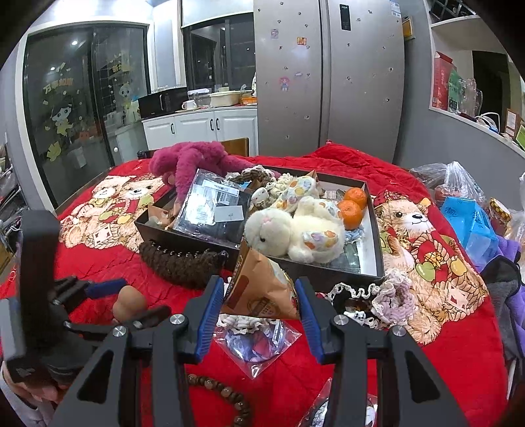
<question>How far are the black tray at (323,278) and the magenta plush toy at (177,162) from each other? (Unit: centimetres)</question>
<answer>That's roughly 21.8 cm.</answer>
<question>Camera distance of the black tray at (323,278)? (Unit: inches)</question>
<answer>It's roughly 7.1 in from the lens.</answer>
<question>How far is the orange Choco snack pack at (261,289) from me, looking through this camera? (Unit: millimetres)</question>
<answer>102 mm, roughly.</answer>
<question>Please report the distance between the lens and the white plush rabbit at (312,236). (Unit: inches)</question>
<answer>It's roughly 6.9 in from the lens.</answer>
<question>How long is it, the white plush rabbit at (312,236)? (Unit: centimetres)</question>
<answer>It's 9.9 cm long.</answer>
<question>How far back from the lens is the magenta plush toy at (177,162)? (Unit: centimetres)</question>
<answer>Close to 23.5 cm.</answer>
